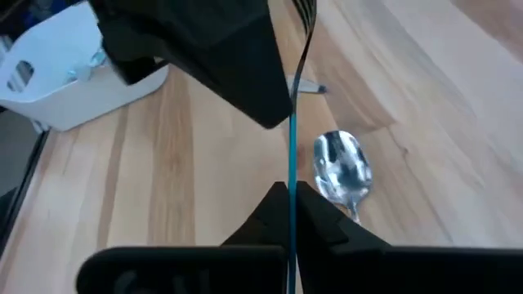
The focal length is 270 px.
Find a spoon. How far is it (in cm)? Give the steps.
Position in the image: (341, 168)
Edge pixels: (324, 133), (357, 206)
Size in the image = √((357 - 324)² + (206 - 133)²) = 80 px
True size ≈ 5.4 cm
Distance = focal length × true size / size in the image = 270 × 5.4 / 80 = 18.2 cm
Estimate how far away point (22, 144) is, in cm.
37.6
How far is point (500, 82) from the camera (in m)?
0.18
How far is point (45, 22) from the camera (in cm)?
35.0
